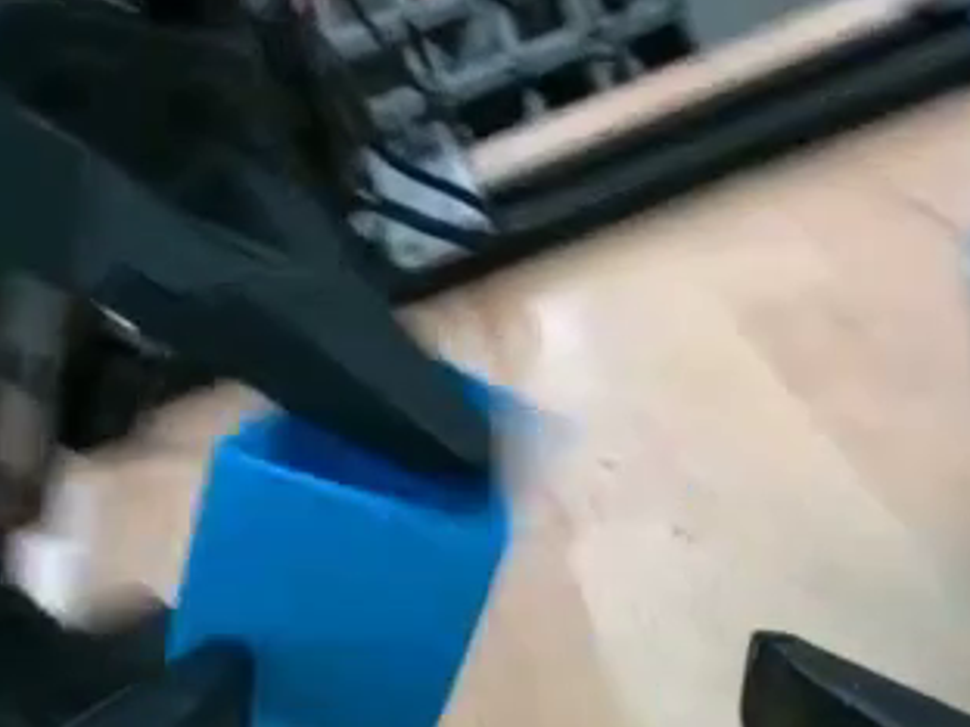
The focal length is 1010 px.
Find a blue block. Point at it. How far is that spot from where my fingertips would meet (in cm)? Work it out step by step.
Where the fingertips would meet: at (490, 672), depth ≈ 10.9 cm
Blue block: at (343, 554), depth ≈ 10.6 cm
Forward = object depth - fingertip depth = 10.6 - 10.9 = -0.3 cm
Right of the fingertips ≈ -1.6 cm
Down from the fingertips ≈ -1.3 cm
Distance = √(forward² + right² + down²) = √((-0.3)² + (-1.6)² + (-1.3)²) = 2.1 cm
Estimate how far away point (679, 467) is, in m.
0.347
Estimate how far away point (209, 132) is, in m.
0.143
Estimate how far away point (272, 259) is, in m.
0.132
